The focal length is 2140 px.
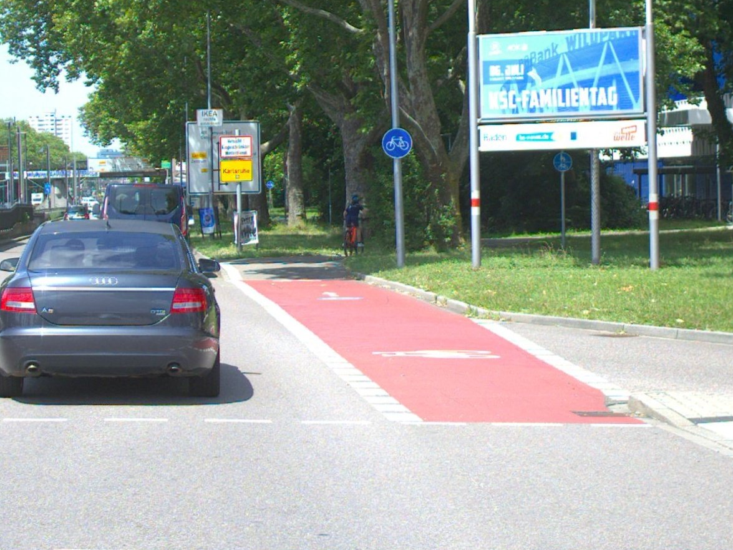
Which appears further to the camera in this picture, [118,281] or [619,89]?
[619,89]

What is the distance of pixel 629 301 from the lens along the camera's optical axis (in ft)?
93.9

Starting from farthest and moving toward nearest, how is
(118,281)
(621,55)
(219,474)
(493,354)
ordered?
(621,55)
(493,354)
(118,281)
(219,474)

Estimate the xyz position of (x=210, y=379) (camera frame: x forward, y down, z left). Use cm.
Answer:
(1645, 80, 120)

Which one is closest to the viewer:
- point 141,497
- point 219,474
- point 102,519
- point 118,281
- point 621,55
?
point 102,519

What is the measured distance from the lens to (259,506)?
36.2ft

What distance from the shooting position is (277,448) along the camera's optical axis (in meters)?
13.6

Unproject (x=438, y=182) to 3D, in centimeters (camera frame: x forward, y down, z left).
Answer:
(4935, -212, -166)

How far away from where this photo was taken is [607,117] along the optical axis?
126 ft

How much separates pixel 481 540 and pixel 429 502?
1278 mm

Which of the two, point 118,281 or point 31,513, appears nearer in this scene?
point 31,513

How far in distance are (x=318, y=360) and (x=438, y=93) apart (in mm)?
28979

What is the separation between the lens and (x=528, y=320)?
2775cm

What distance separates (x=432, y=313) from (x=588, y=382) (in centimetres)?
1028

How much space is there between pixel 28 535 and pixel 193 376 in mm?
6442

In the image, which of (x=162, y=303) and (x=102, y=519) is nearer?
(x=102, y=519)

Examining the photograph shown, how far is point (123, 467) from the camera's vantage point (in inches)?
490

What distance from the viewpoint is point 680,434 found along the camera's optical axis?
15.0 m

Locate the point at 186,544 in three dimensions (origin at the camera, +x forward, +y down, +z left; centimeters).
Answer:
(966, 121, 82)

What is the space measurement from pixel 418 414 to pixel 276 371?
3937 mm

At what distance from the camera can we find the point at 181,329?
52.3ft

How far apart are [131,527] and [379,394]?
7.37 meters

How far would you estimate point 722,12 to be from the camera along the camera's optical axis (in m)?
63.1
